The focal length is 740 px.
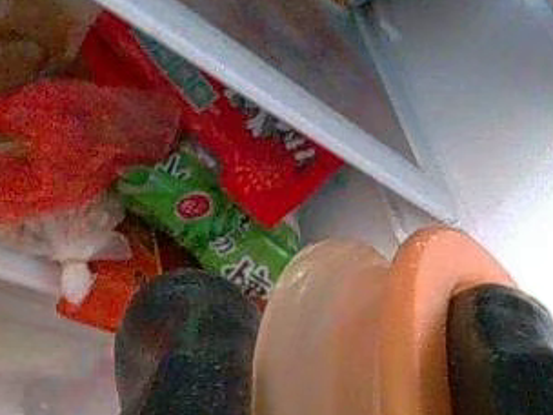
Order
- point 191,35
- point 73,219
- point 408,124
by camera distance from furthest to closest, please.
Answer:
1. point 408,124
2. point 73,219
3. point 191,35

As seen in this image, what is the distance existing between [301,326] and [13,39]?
0.445 metres

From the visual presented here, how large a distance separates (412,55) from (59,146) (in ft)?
1.064

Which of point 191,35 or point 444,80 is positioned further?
point 444,80

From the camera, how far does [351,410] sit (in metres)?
0.073

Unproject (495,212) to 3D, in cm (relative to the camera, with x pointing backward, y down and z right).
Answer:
(-55.7, 0.3, 16.5)

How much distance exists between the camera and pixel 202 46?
1.303ft

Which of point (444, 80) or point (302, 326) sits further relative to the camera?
point (444, 80)

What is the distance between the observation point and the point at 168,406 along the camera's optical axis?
0.068 metres

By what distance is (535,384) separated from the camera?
0.219 ft

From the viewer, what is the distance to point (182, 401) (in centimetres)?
6.9

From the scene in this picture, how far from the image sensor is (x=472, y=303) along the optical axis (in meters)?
0.085

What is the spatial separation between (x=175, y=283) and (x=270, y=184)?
0.431 m

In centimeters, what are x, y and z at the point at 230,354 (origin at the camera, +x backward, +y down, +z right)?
(-7.9, 1.6, -0.5)

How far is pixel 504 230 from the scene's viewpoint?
549mm

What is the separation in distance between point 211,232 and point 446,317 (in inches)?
18.23

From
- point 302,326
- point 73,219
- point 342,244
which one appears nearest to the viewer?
point 302,326

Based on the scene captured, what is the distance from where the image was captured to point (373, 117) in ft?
1.846

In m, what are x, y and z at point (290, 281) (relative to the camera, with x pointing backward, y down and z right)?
(-0.100, 0.010, 0.002)

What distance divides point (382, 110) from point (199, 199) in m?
0.167

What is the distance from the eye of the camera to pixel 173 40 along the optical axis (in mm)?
381

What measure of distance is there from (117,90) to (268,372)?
0.427 metres
